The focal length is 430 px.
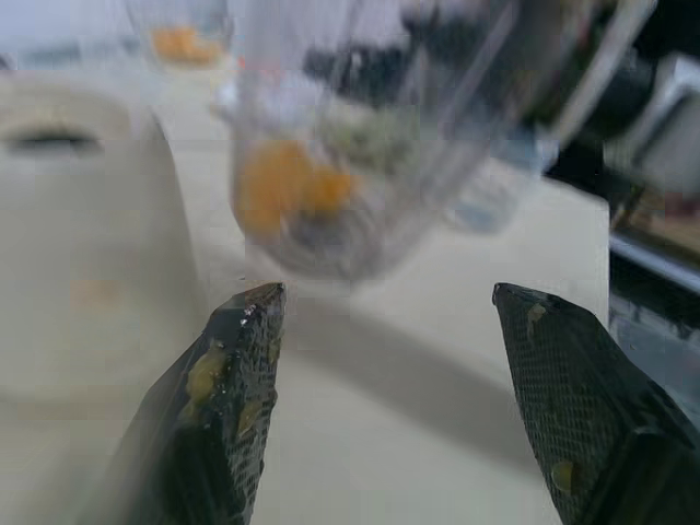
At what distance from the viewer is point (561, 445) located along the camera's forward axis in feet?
0.237

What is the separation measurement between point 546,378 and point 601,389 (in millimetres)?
16

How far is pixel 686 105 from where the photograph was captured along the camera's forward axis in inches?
7.73

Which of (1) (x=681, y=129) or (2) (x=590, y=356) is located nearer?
(2) (x=590, y=356)

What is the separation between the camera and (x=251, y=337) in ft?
0.242

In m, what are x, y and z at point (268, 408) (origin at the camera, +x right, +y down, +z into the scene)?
(-0.015, 0.028, 0.084)

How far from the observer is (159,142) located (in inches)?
9.01

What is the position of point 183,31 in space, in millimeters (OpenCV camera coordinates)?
(-274, -385, 711)

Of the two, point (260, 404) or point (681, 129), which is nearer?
point (260, 404)

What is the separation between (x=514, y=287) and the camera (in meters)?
0.097

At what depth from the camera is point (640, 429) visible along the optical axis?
0.186ft

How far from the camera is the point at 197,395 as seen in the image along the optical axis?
6.0 cm

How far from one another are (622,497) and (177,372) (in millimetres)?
67

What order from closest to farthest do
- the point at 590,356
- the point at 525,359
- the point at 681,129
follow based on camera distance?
the point at 590,356
the point at 525,359
the point at 681,129

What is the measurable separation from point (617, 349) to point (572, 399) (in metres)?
0.011

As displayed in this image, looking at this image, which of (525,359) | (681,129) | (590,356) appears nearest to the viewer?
(590,356)

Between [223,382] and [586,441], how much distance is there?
56 mm

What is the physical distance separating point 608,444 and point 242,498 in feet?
0.180

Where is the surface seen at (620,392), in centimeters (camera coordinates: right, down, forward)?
(3.9, 1.9, 6.1)

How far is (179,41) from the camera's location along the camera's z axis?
699 millimetres

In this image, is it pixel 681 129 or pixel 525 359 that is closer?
pixel 525 359

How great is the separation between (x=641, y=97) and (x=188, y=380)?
0.765 ft

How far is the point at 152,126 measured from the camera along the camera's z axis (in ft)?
0.777
